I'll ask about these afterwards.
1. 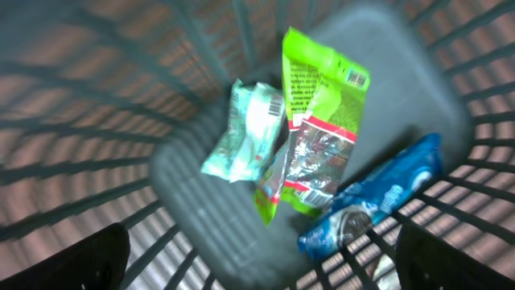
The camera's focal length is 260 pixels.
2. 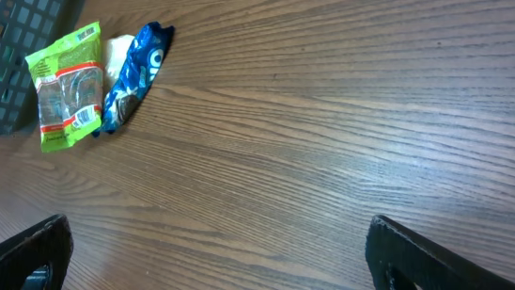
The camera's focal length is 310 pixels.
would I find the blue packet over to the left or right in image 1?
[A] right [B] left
A
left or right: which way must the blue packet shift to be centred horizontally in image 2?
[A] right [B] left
A
